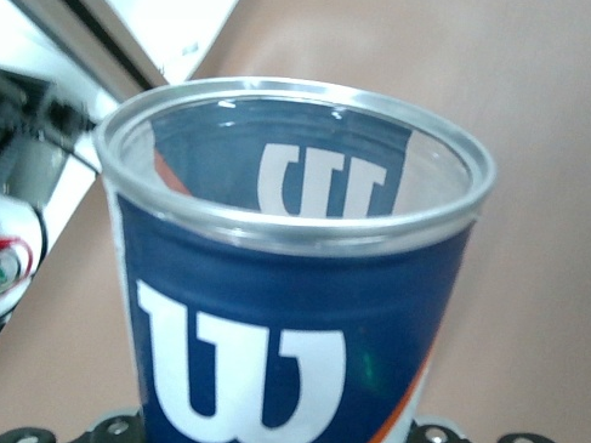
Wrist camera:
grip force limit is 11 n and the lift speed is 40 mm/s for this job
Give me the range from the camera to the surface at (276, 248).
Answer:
7.1 cm
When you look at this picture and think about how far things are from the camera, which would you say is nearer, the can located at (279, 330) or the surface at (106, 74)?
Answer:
The can located at (279, 330)
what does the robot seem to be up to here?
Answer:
gripping or picking up a container
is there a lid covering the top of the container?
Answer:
no, the top is open and you can see inside.
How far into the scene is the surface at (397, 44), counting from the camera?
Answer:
44.0 cm
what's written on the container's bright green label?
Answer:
the label is actually dark blue, and the part in view shows a big white w-like letter.
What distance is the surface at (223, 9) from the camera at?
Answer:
48.6 cm
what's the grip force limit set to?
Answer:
11 n
